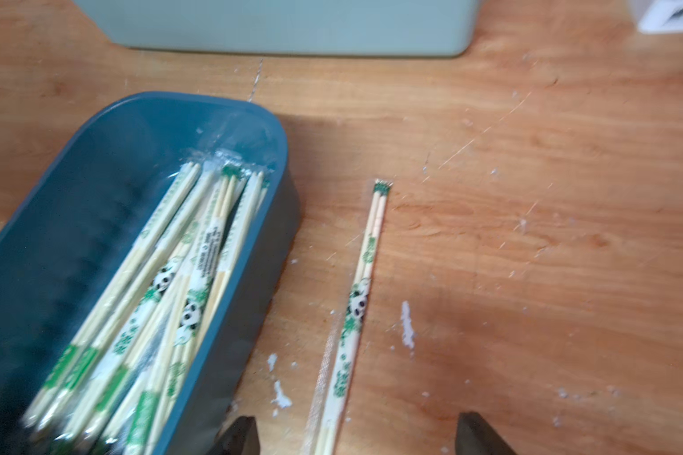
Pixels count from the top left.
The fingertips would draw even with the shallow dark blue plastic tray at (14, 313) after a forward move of 10cm.
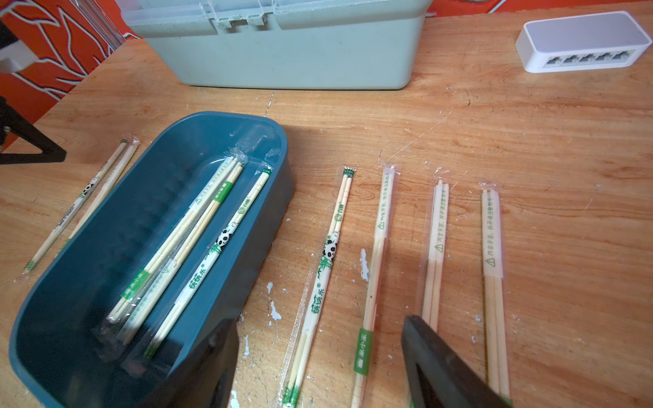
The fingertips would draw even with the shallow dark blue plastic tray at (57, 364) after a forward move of 4cm.
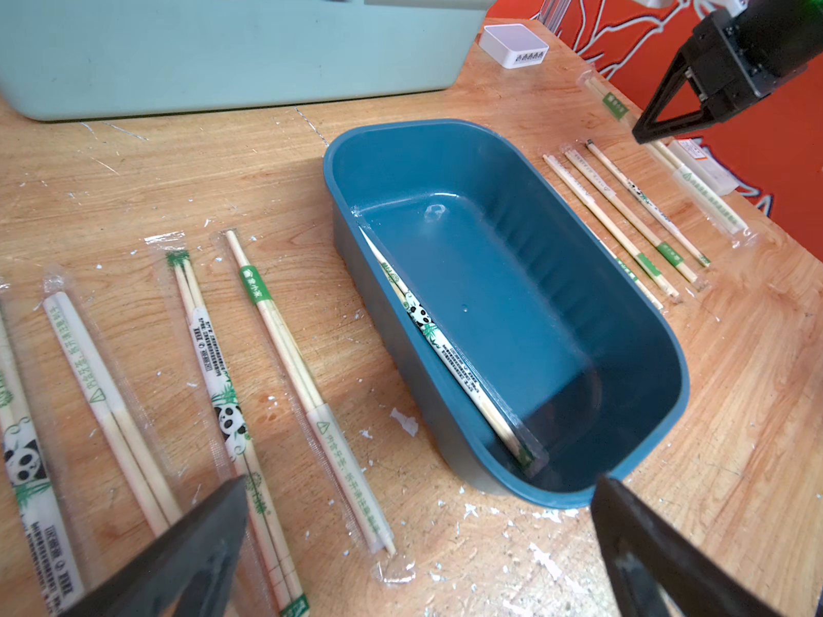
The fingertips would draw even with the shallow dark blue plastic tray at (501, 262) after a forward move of 21cm.
